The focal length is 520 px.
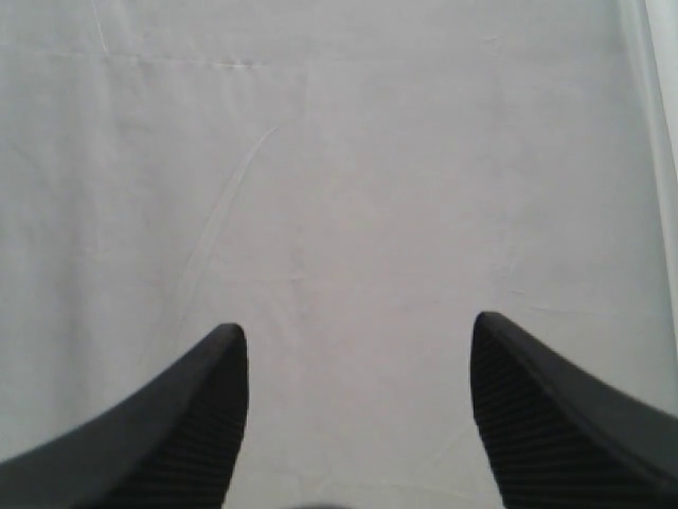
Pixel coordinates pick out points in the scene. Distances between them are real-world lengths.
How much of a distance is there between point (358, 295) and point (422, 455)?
9.32 inches

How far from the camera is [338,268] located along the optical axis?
31.06 inches

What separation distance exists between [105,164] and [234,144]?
21.2cm

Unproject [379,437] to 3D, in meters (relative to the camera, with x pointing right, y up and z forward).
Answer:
(0.059, -0.287, 0.737)

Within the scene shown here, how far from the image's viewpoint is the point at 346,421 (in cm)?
74.4

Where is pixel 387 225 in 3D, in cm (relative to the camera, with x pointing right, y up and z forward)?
(7.5, 1.2, 79.7)

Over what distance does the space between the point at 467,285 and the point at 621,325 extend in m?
0.214

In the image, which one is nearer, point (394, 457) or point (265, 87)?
point (394, 457)

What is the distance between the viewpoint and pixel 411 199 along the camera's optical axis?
80.2 centimetres

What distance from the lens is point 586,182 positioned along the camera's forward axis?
2.581 feet

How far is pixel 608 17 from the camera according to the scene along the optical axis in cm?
83.8

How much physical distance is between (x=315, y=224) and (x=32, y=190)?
0.461 meters

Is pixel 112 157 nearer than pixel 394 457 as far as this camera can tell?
No

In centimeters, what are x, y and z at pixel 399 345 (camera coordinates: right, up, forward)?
(9.0, -16.3, 75.9)

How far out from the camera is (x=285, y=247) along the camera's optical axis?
80.1 centimetres

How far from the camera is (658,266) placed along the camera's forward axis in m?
0.752

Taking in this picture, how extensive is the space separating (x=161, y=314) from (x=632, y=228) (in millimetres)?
708

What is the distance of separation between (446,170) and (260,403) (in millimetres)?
446

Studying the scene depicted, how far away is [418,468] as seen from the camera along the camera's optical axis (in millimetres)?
725

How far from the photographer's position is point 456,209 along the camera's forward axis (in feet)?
2.606
